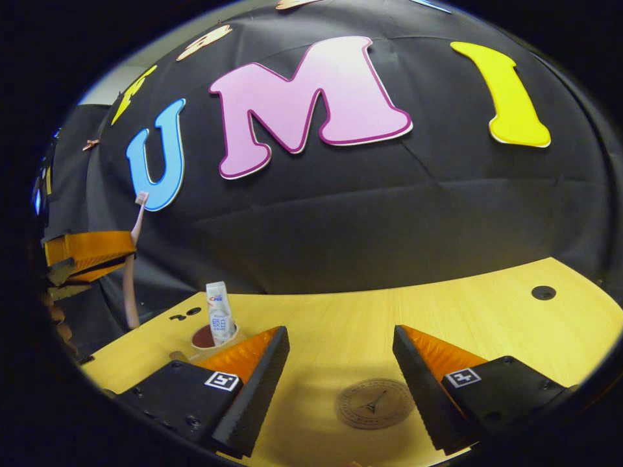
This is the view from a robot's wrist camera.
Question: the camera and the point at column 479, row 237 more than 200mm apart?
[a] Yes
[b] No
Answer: a

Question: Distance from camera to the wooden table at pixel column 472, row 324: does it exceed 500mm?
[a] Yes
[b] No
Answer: b

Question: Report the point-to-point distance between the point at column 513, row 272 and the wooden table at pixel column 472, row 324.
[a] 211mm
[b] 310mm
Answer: a

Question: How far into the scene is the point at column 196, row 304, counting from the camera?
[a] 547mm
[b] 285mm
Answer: a

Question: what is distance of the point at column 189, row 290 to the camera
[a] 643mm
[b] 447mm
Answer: a

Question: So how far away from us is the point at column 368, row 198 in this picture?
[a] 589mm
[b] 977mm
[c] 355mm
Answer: c

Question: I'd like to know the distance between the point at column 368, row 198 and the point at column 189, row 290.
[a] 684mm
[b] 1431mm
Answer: a

